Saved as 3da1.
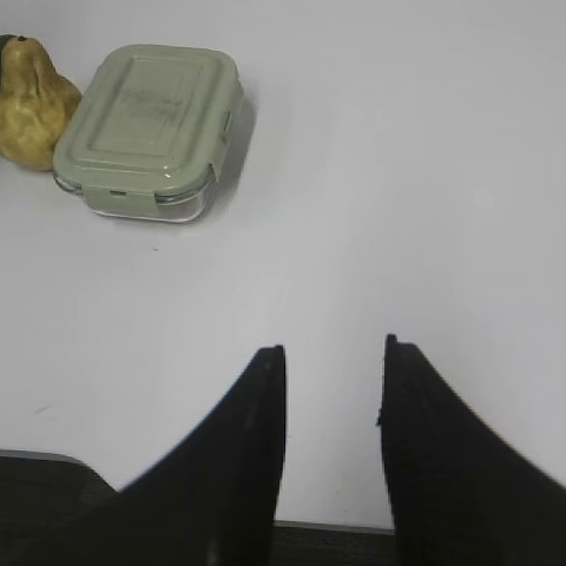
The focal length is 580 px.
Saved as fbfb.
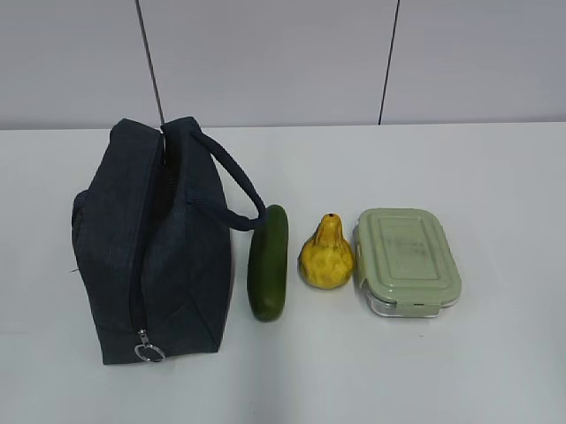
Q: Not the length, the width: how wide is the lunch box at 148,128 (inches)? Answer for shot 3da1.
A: Approximately 4.1 in
